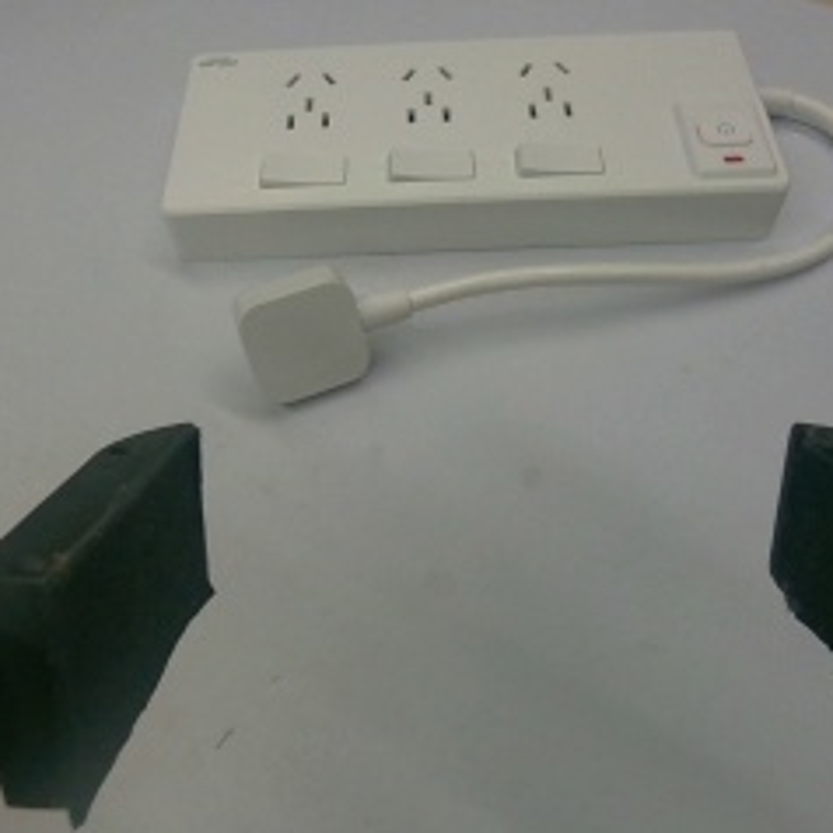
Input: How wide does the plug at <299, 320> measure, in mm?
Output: Roughly 35mm.
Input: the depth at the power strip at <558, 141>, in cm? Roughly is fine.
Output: The power strip at <558, 141> sits about 26cm away.
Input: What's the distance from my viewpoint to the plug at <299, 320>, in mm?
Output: Depth: 224mm.
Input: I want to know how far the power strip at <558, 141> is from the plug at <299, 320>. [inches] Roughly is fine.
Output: I get 5in.
